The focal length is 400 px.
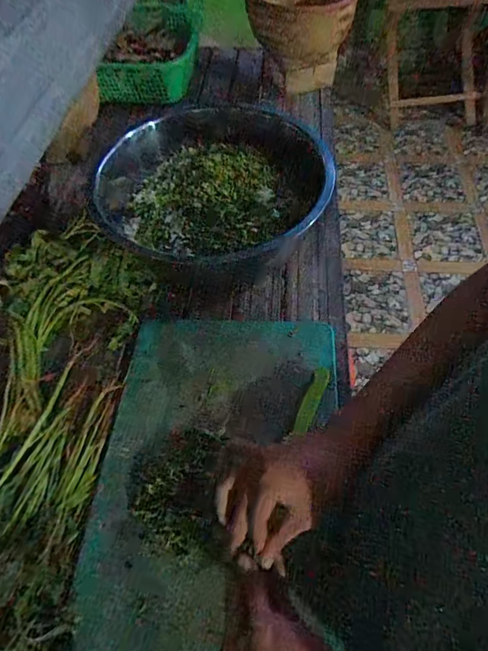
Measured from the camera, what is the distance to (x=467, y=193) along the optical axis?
197.3 cm

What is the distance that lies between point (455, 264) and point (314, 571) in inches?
66.90

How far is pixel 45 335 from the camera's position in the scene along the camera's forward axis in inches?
24.96

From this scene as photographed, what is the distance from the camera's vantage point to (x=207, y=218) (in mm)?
650

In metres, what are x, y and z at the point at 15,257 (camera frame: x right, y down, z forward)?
(-0.363, -0.111, 0.670)

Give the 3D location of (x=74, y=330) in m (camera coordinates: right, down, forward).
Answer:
(-0.258, 0.005, 0.644)

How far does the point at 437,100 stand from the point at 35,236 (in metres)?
2.433

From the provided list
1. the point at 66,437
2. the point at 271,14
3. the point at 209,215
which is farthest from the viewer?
the point at 271,14

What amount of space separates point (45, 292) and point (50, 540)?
34.9cm

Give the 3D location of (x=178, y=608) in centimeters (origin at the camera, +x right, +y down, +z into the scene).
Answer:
(-6.6, 29.0, 45.3)

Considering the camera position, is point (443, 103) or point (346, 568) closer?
point (346, 568)

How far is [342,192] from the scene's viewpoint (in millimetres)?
2023

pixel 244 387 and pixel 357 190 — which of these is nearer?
pixel 244 387

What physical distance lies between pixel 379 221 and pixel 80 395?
1.724 meters

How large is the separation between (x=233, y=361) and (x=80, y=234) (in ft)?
1.115

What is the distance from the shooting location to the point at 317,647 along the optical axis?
1.196 feet

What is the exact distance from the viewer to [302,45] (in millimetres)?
876

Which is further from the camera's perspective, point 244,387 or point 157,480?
point 244,387

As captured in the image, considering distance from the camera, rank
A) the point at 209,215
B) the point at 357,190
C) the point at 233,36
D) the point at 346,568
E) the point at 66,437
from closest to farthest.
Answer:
the point at 346,568, the point at 66,437, the point at 209,215, the point at 233,36, the point at 357,190

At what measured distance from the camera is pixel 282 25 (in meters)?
0.825

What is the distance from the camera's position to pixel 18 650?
1.393 feet

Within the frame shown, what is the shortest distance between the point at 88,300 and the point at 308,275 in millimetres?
358

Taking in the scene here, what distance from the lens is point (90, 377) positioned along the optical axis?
60.5 centimetres
